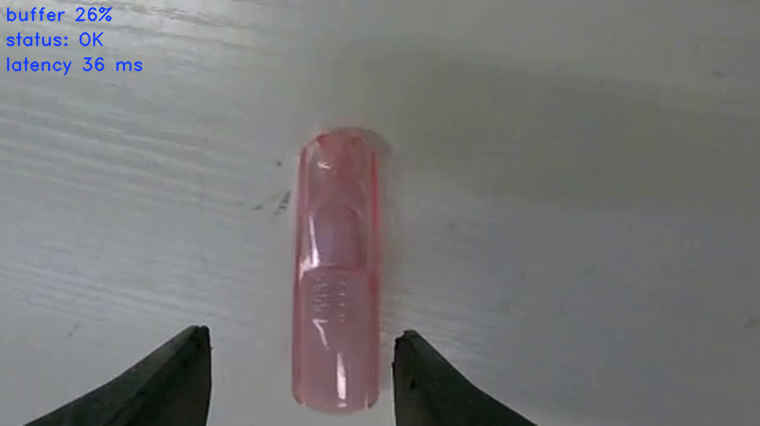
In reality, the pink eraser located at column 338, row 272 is 2.5 centimeters wide.
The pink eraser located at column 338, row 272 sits 18.5 centimeters from the camera.
